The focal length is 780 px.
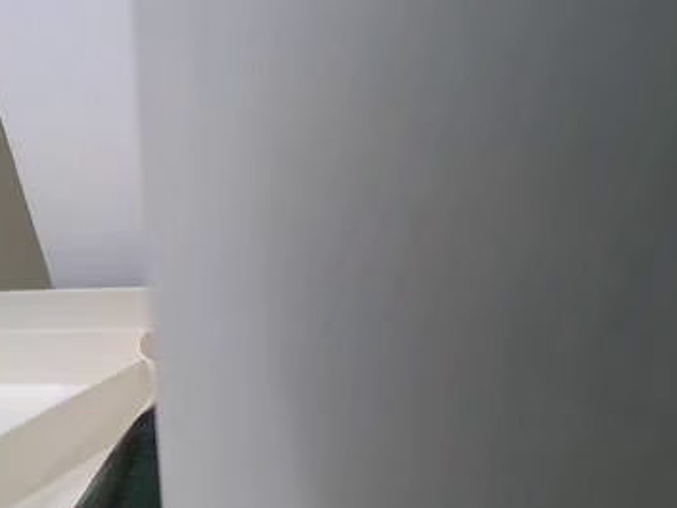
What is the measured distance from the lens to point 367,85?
0.050 metres

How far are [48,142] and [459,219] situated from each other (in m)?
0.533

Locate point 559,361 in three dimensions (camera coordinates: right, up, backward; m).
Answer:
(0.015, -0.007, -0.052)

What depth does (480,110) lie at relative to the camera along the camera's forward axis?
49mm

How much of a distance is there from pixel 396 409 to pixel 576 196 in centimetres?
1.9

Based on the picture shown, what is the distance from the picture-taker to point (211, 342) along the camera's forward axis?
0.059 m

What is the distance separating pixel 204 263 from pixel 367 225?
0.014m

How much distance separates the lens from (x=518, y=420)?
0.175 feet

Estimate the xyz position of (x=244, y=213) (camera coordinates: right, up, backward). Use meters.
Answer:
(-0.007, 0.003, -0.056)

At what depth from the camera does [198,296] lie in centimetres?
6.0

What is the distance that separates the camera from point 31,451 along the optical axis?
331 mm

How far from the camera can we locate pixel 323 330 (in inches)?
2.13

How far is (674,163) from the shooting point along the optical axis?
1.95 inches
